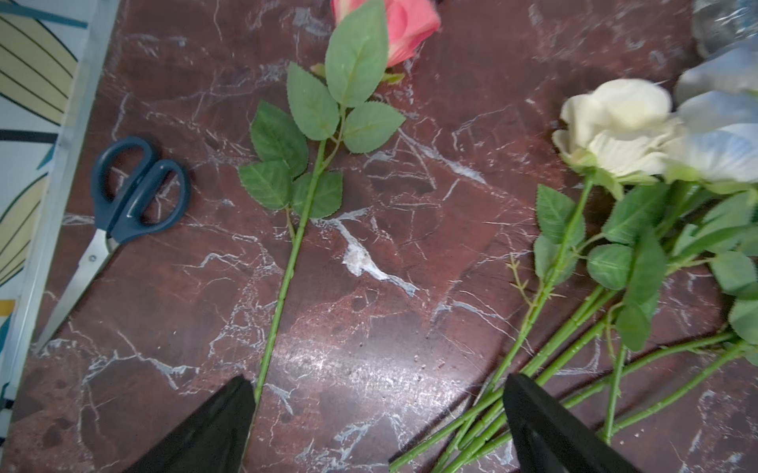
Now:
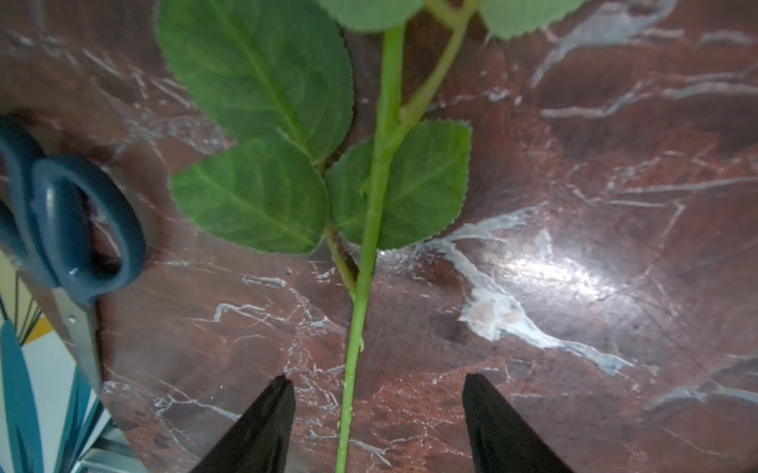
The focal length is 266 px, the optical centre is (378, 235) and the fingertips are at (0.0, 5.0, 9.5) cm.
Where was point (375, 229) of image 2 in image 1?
[308, 205]
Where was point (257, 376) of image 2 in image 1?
[211, 316]
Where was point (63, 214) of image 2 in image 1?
[152, 186]
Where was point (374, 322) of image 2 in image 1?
[300, 265]
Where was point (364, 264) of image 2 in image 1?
[301, 222]
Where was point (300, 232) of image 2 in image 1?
[279, 197]
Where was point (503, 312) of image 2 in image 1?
[361, 258]
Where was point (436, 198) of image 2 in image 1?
[332, 198]
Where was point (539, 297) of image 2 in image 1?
[374, 250]
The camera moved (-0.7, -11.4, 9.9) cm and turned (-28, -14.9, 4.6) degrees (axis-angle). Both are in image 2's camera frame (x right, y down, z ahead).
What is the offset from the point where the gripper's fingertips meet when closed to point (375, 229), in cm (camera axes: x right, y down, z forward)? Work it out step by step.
Same point in image 1: (308, 205)
Lens distortion: small
With the camera's turn undone = (308, 205) rotated by (28, 14.9, -4.6) degrees = (365, 61)
Shift in y = 61 - 229 = -168 px
Pixels from centre = 61 - 235 = -174 px
Depth = (focal length * move down - pixels from centre * move ahead) / shift = (266 * (-11.4) - (-174) * 9.9) / (-168) = (-3032.4 - (-1722.6)) / (-168) = -1309.8 / (-168) = 7.8 cm
Right of the camera = (x - centre x) * depth / focal length = (375 - 378) * 7.8 / 266 = -0.1 cm
Down from the camera = (y - centre y) * depth / focal length = (229 - 235) * 7.8 / 266 = -0.2 cm
Offset = (right, down, depth) - fingertips = (-0.1, -0.2, 7.8) - (0.0, 5.0, 9.5) = (-0.1, -5.2, -1.7) cm
Between the fingers? no
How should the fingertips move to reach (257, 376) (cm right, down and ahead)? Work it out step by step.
Same point in image 1: (211, 316)
Lens distortion: small
With the camera's turn undone = (211, 316) rotated by (28, 14.9, -4.6) degrees = (301, 190)
Shift in y = 190 - 376 = -186 px
Pixels from centre = 190 - 235 = -45 px
Depth = (focal length * move down - pixels from centre * move ahead) / shift = (266 * (-11.4) - (-45) * 9.9) / (-186) = (-3032.4 - (-445.5)) / (-186) = -2586.9 / (-186) = 13.9 cm
Right of the camera ≈ -6.4 cm
Down from the camera ≈ 6.9 cm
Offset = (right, down, depth) - fingertips = (-6.4, 6.9, 13.9) - (0.0, 5.0, 9.5) = (-6.4, 1.9, 4.4) cm
Between the fingers? no
